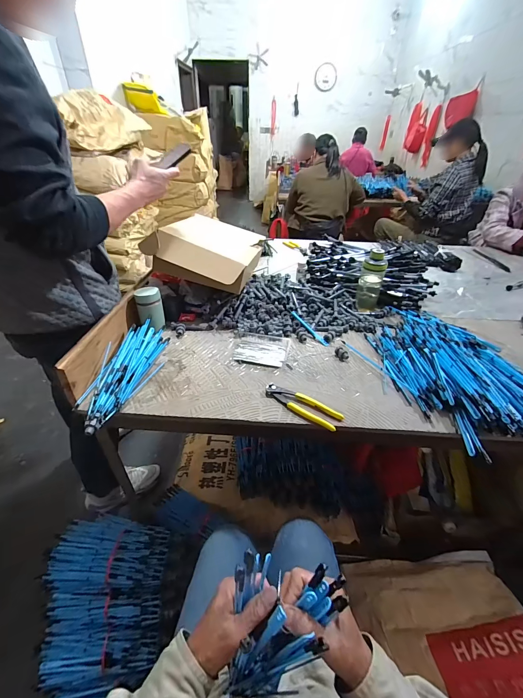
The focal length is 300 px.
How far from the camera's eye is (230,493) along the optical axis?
3.429 feet

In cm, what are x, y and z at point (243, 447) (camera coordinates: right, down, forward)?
(-6.6, 35.1, 107.1)

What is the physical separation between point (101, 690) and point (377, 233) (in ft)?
8.23

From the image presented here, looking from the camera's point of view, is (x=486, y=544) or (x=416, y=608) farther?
(x=486, y=544)

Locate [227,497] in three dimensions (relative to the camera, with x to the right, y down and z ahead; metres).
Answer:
(-0.119, 0.514, 1.039)

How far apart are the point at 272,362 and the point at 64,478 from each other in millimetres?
1174

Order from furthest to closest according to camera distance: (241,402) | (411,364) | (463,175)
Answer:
1. (463,175)
2. (411,364)
3. (241,402)

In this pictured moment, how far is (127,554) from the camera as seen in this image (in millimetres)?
734

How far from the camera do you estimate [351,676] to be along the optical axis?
0.29 meters

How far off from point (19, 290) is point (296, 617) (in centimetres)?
73.9

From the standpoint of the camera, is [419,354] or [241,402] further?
[419,354]

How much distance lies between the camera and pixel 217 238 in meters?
0.99

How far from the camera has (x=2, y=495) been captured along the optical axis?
1.22m

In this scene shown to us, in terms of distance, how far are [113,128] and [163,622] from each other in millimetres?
2698

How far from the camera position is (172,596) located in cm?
74.2

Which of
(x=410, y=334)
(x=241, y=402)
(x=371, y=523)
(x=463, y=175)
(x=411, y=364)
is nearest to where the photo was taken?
(x=241, y=402)

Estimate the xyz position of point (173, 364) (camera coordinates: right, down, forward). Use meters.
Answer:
(-0.210, 0.037, 0.713)

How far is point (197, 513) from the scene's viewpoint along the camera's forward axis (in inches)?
36.50

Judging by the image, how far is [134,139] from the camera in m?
2.20

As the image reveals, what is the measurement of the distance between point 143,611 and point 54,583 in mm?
222

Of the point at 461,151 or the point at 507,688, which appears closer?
the point at 507,688

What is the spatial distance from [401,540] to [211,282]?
100.9 cm

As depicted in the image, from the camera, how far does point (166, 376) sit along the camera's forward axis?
67.8 centimetres
